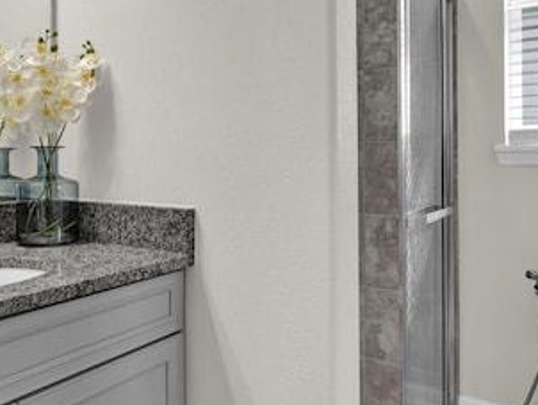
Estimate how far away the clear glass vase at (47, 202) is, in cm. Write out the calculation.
Edge pixels: (47, 146), (47, 246)
Physical span ≈ 28.2 cm
Span in pixels = 246 - 146 = 100 px
Focal length ≈ 560 px
Depth = focal length × physical span / span in pixels = 560 × 28.2 / 100 = 157.9 cm
